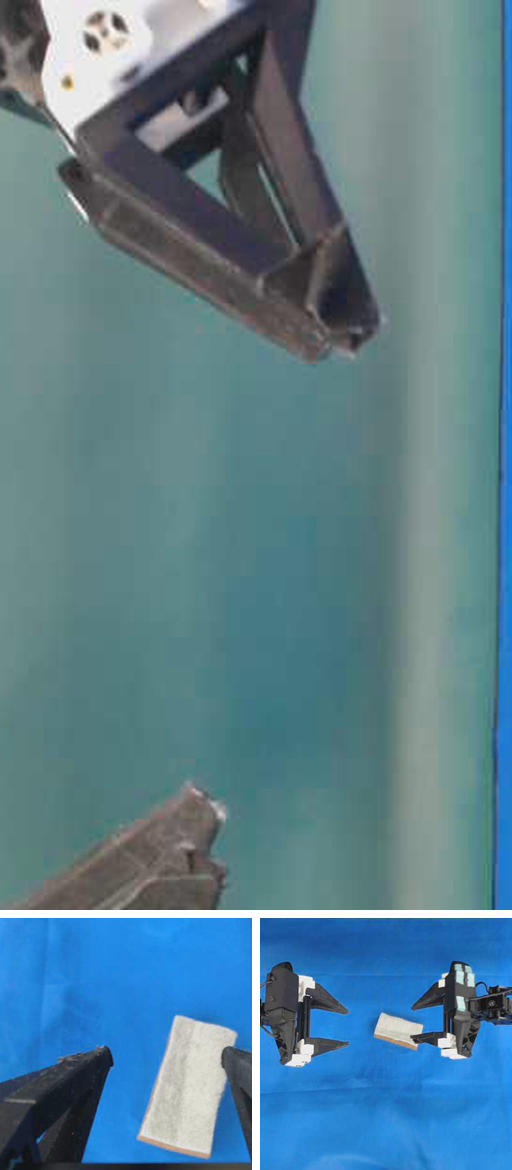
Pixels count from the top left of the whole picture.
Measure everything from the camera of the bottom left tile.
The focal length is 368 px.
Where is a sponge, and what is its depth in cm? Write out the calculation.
Pixel: (189, 1085)
Opposite edges: (172, 1151), (206, 1022)
Size in pixels = sqrt((206 - 172)^2 + (1151 - 1022)^2) = 133 px
Physical size ≈ 11.1 cm
Depth = focal length * physical size / size in pixels = 368 * 11.1 / 133 = 30.7 cm
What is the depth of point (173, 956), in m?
0.378
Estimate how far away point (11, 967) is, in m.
0.370
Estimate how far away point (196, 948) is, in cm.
38.3
